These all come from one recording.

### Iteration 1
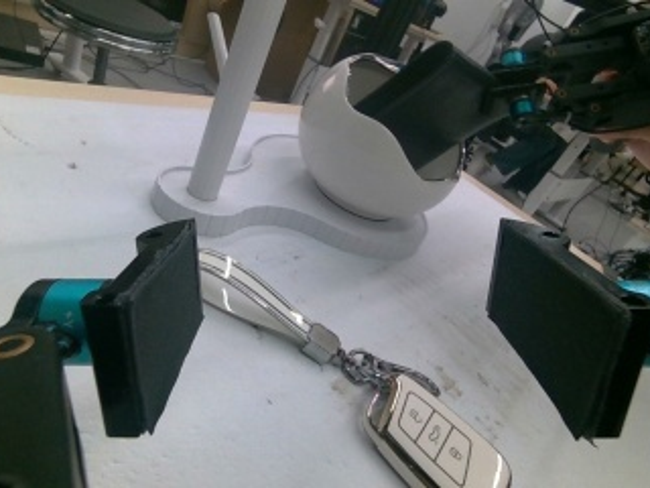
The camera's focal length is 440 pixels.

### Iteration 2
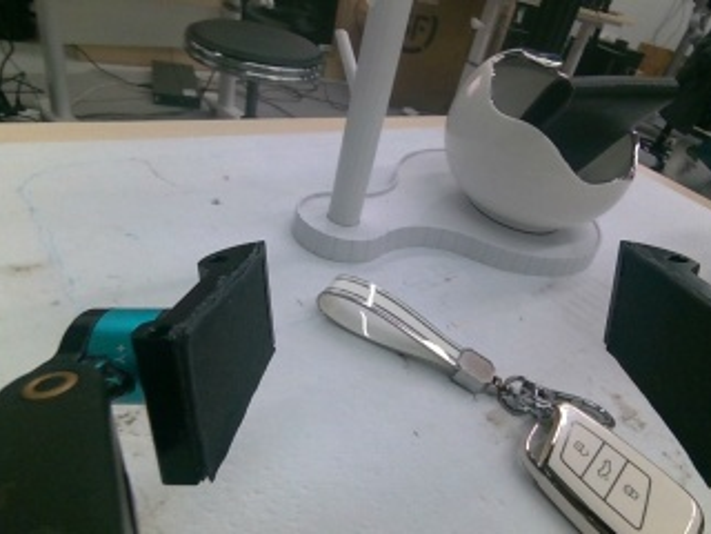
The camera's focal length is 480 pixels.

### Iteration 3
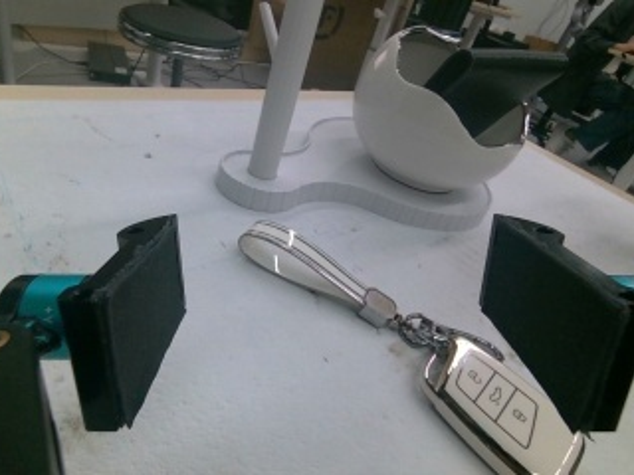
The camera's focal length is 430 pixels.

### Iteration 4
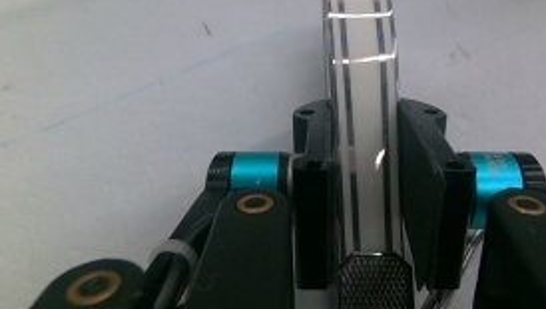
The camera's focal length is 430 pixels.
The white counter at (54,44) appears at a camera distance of 13.7cm.
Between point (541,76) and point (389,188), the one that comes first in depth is point (389,188).
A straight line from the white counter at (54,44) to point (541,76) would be 14.9cm long.
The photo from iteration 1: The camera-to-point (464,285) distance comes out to 36.2cm.
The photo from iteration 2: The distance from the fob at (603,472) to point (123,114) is 201.9cm.
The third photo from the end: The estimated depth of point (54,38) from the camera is 145.7cm.
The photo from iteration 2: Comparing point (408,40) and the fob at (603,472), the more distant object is point (408,40).
